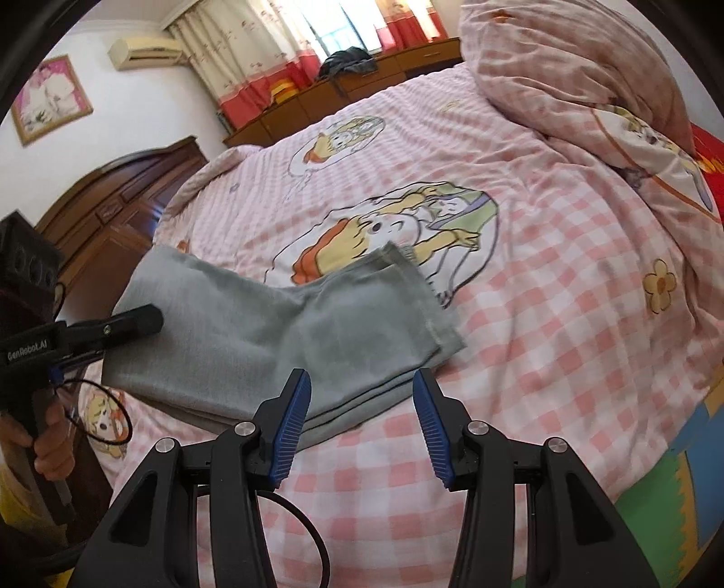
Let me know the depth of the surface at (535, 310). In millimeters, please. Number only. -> 199
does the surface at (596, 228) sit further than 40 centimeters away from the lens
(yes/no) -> no
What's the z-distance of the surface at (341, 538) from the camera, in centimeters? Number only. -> 12.7
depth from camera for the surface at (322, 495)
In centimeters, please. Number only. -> 15.8
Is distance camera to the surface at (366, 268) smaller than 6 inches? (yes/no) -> no
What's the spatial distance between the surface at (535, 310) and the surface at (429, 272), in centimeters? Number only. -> 10.6
